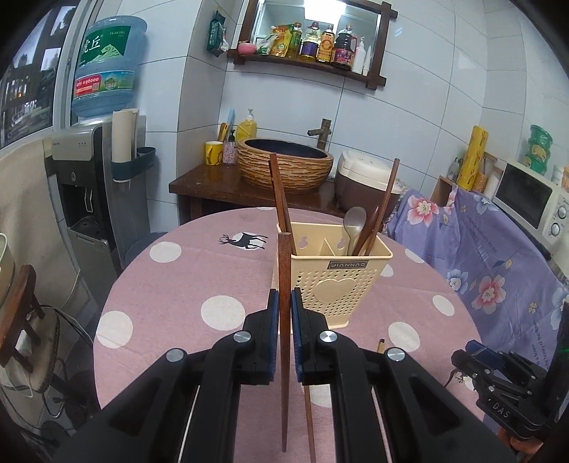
Can you tell how much farther the camera is from the cream perforated utensil holder @ (332, 285) than from the brown wooden chopstick @ (284, 285)? Round it. -> My estimate is 0.15m.
Compute the depth of the point at (230, 118) in camera coordinates. Round it. -> It's roughly 0.96m from the lens.
If I'm looking through this camera, how far away is the point at (247, 69)? Round it. -> The depth is 0.84m.
What distance is the point at (307, 113) from the camera at? Round it. -> 0.95m.
I'd like the distance from the camera to the point at (382, 239). Round it. -> The point at (382, 239) sits about 0.62m away.
Compute the depth of the point at (120, 182) in camera coordinates. Round it. -> Close to 0.54m.
How far does the camera sit from the point at (190, 96)? Round it. -> Around 0.65m.
